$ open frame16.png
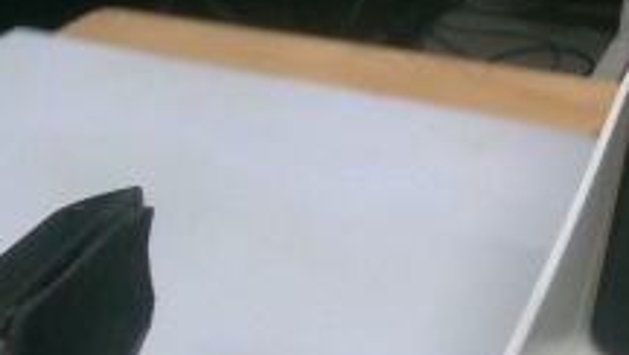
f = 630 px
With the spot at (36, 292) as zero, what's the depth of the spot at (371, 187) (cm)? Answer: ~28.4 centimetres
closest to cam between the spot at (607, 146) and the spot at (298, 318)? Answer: The spot at (607, 146)
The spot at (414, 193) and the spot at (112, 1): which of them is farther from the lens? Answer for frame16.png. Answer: The spot at (112, 1)
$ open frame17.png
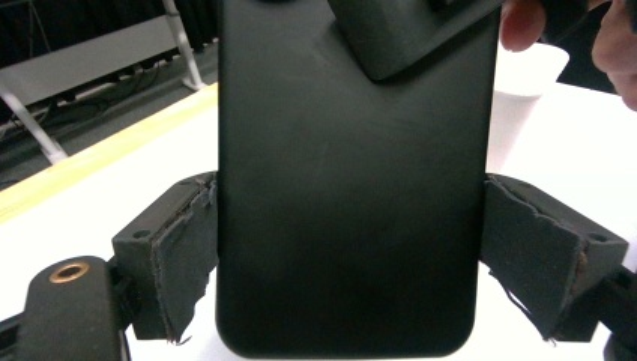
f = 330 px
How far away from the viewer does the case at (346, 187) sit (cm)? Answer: ~8.8 centimetres
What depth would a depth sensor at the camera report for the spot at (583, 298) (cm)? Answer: ~6.3 centimetres
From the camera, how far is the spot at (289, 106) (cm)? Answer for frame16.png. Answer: ~44.1 centimetres
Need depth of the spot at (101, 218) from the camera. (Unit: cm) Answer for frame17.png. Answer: ~30.2 centimetres
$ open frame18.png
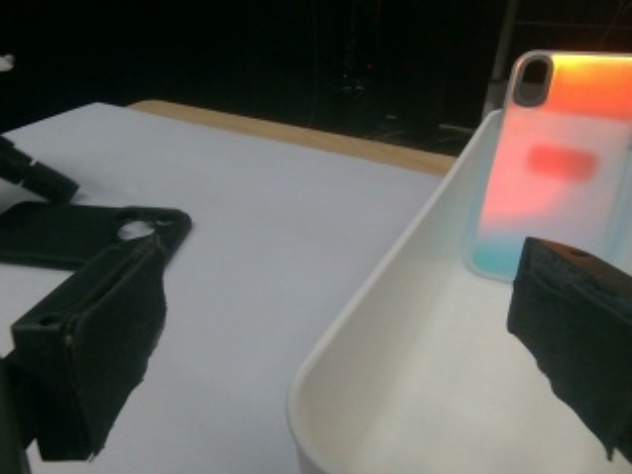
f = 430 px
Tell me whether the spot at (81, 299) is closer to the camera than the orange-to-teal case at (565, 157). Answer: Yep
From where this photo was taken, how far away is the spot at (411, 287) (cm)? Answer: ~19.7 centimetres
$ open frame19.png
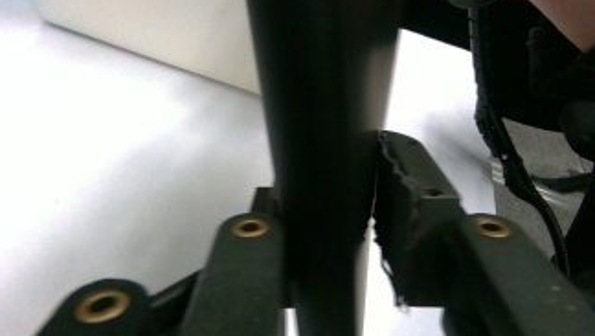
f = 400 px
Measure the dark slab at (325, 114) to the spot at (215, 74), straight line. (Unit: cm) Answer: ~28.2 centimetres
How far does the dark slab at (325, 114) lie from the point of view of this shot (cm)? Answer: ~6.7 centimetres
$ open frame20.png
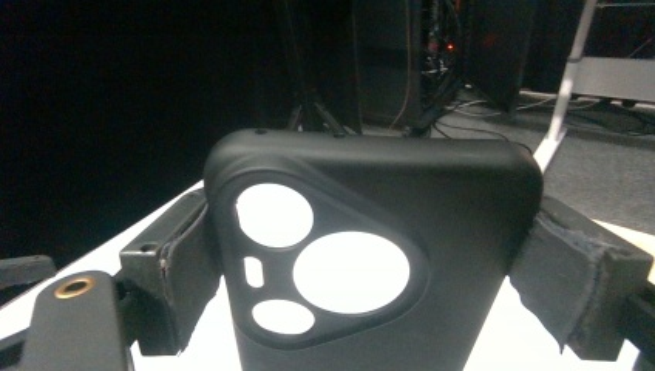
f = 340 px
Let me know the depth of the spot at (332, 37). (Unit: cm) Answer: ~136.8 centimetres
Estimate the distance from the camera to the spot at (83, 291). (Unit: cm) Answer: ~6.2 centimetres
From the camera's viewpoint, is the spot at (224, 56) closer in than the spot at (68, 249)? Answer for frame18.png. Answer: Nope
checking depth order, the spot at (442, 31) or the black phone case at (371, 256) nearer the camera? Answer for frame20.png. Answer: The black phone case at (371, 256)
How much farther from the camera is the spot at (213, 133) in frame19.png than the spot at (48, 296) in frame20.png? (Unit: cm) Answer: 23.6 centimetres
